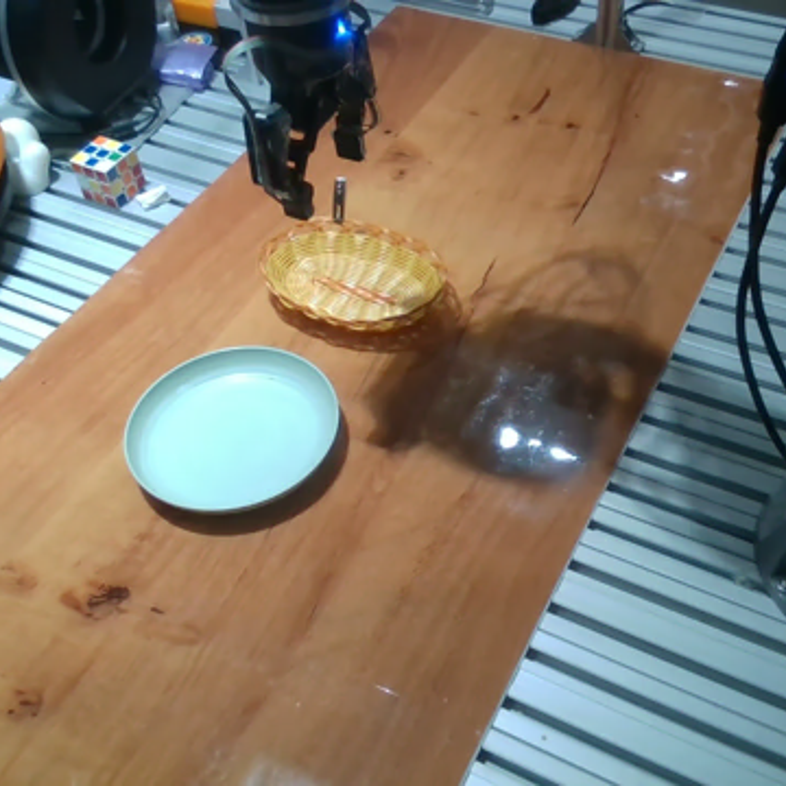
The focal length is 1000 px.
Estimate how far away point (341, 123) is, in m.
0.83
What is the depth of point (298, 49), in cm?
70.0
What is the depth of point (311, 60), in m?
0.71
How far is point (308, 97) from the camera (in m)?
0.75
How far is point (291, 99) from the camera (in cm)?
73.0
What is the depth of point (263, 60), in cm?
71.6
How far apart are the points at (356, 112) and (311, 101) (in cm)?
7.3
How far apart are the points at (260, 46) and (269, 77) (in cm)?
2.3
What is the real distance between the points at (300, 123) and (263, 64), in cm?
5.0
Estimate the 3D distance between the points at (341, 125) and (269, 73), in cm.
12.1
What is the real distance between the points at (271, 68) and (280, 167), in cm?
6.9
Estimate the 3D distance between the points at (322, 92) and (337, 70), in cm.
3.9
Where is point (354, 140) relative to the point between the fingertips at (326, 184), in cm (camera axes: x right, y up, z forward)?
2.3, 3.9, 1.0
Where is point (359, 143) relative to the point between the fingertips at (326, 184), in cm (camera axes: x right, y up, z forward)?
2.6, 3.7, 0.9
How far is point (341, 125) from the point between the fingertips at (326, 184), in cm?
5.2
